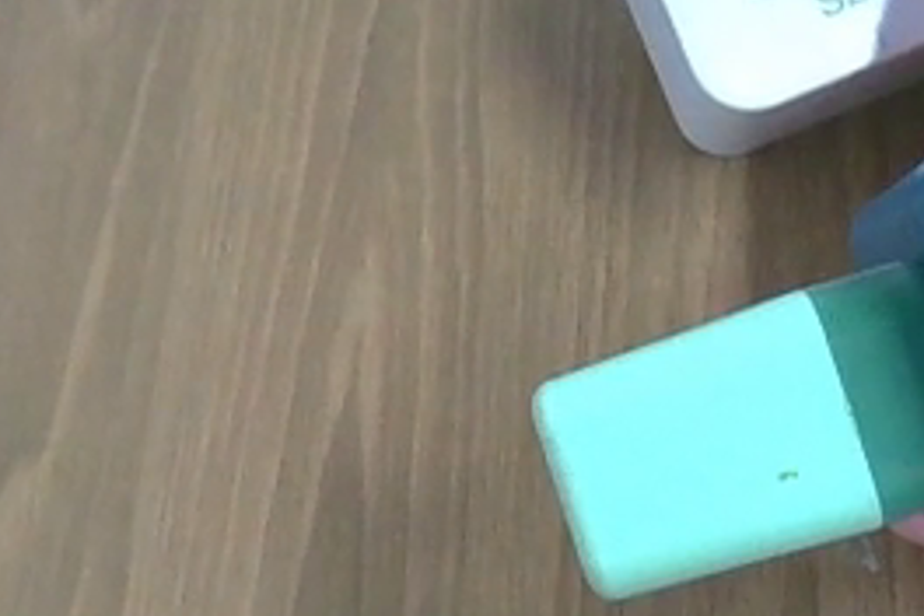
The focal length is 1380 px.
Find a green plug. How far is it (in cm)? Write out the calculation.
Pixel: (803, 421)
Endpoints: (727, 321), (800, 548)
Size in the image = sqrt((800 - 727)^2 + (548 - 321)^2) = 238 px
True size ≈ 2.5 cm
Distance = focal length * true size / size in the image = 1380 * 2.5 / 238 = 14.5 cm
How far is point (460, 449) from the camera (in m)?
0.241
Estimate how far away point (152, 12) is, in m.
0.294
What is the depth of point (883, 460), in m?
0.142
